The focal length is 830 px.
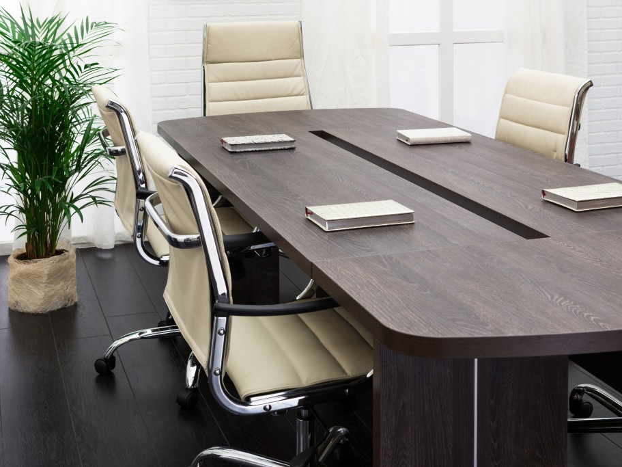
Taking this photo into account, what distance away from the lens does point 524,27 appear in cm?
481

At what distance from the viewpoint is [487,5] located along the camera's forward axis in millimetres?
4966

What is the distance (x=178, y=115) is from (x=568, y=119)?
2278mm

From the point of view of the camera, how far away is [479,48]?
5021 mm

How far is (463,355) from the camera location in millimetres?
1252

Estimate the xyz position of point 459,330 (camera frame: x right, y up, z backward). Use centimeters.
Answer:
(23, -15, -127)

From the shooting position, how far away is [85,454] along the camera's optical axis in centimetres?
226

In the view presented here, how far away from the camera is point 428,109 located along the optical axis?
16.6ft

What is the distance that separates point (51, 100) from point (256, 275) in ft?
3.37

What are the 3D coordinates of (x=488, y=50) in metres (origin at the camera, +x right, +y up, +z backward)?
(1.08, 1.11, -5.03)

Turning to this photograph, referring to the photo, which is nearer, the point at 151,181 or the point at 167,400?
the point at 167,400

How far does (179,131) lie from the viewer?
3222 millimetres

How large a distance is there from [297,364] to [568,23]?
150 inches

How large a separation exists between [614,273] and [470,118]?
3.64 meters

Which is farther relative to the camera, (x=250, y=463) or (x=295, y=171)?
(x=295, y=171)

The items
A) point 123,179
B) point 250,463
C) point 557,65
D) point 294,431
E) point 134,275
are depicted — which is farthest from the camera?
point 557,65

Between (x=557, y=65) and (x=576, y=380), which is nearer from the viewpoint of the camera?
(x=576, y=380)

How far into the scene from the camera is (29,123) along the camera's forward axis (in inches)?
125

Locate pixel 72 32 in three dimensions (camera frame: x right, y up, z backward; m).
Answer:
(-1.18, 0.99, -4.09)

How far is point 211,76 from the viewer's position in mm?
3815

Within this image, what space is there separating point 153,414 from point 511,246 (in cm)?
130

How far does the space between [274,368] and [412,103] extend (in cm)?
357

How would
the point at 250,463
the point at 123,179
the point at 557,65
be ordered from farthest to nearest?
the point at 557,65 > the point at 123,179 > the point at 250,463
